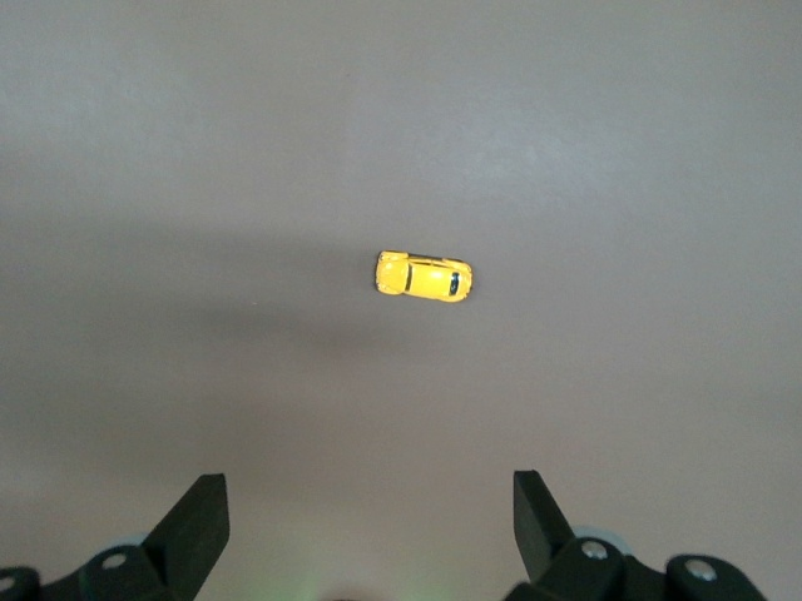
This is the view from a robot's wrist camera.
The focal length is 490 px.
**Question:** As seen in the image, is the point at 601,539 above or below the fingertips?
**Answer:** below

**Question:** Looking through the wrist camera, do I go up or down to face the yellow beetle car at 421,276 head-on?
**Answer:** up

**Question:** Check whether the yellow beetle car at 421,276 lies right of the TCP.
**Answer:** yes

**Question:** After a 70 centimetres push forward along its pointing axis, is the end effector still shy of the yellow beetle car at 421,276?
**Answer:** no

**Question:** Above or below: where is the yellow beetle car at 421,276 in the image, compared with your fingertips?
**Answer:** above

